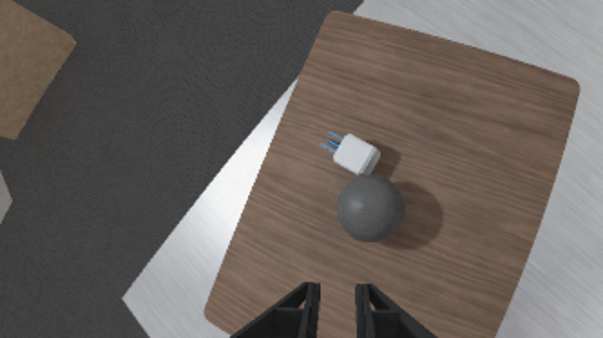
[INFO] the ball at 370,208 depth value: 0.331 m
[INFO] depth reading for the charger at 355,154: 0.370 m
[INFO] the point at 6,91 z distance from camera: 1.545 m
[INFO] greater camera distance (the point at 13,308, the point at 361,234): the point at 13,308
[INFO] depth of the point at 370,156: 0.367 m
[INFO] the point at 294,37 distance from lens: 1.280 m
